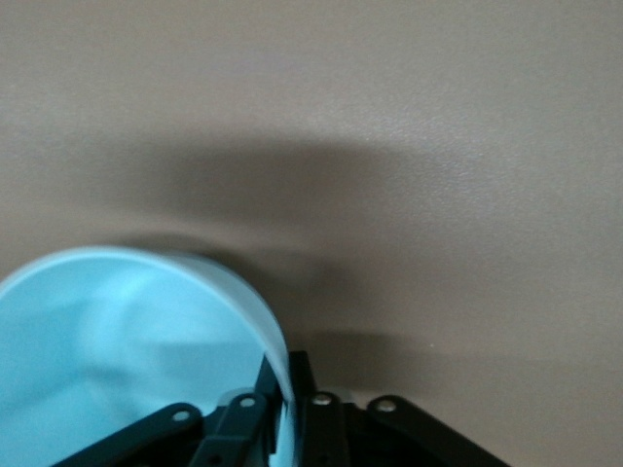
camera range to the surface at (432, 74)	13.8 centimeters
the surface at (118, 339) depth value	17.1 centimeters
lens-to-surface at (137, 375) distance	17.4 centimeters
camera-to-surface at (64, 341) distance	16.1 centimeters
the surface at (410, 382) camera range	15.7 centimeters
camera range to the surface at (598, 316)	14.6 centimeters
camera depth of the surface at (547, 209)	14.1 centimeters
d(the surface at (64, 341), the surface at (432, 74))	18.6 centimeters
